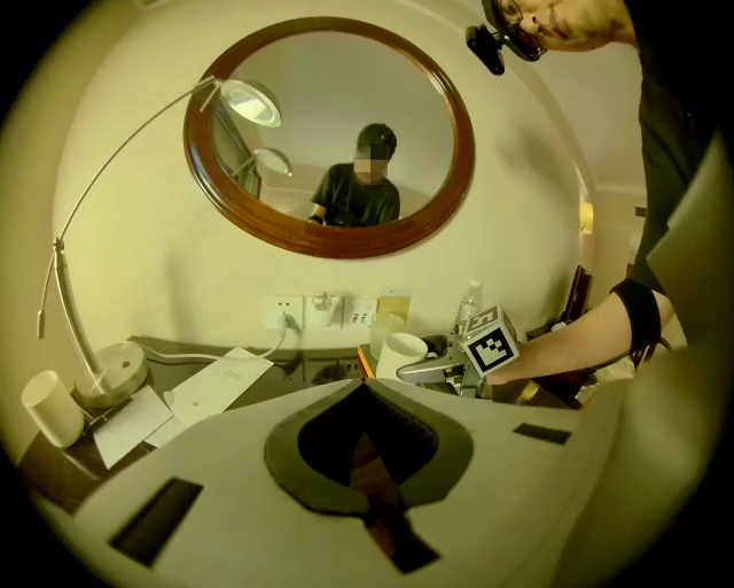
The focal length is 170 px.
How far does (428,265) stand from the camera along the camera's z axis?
0.485 m

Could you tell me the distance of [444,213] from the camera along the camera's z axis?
0.427 metres

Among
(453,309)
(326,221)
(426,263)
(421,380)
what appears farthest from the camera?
(453,309)

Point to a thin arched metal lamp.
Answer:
(111,373)

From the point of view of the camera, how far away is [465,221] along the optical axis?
48.7cm

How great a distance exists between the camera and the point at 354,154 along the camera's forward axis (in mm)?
344

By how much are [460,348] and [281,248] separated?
1.263 feet

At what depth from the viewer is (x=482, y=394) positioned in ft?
0.767

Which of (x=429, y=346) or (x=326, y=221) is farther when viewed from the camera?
(x=326, y=221)

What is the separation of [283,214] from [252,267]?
0.136m

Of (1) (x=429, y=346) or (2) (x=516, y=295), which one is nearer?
(1) (x=429, y=346)

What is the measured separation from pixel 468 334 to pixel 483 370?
0.057 m

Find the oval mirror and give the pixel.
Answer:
(330, 139)

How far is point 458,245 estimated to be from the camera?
501mm

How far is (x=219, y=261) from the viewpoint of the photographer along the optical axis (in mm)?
322

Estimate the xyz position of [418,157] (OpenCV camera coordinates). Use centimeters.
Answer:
(14.7, -35.6, 38.5)

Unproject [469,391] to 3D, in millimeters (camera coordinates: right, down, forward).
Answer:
(171, 159, 230)

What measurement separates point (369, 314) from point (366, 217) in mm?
244

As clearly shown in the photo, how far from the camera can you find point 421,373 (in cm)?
25.9
